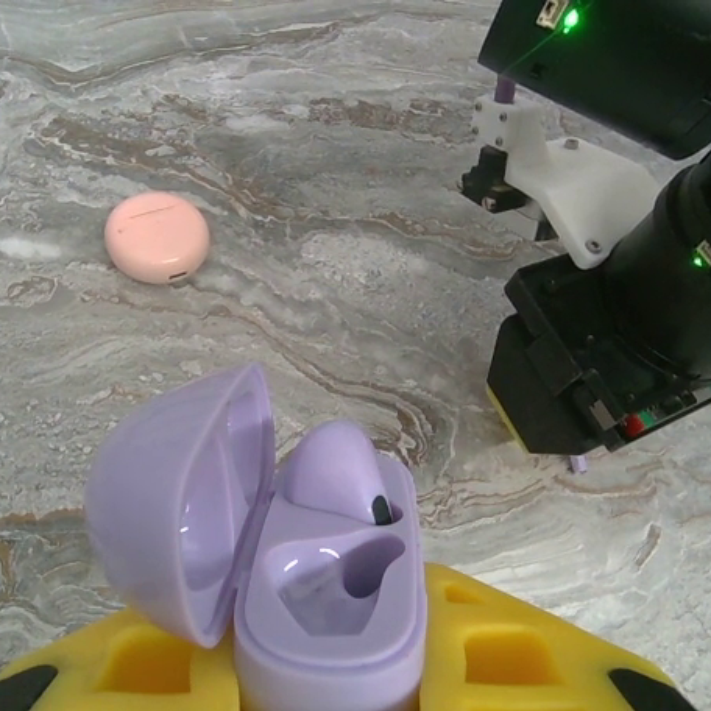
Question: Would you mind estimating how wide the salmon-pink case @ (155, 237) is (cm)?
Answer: 4.8 cm

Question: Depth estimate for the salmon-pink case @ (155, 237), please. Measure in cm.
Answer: 28.8 cm

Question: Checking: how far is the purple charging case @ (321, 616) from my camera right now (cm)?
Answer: 6.7 cm

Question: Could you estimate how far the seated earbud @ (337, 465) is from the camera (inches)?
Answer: 3.1 in

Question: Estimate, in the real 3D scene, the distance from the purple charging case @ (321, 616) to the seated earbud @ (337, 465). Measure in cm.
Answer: 1.9 cm

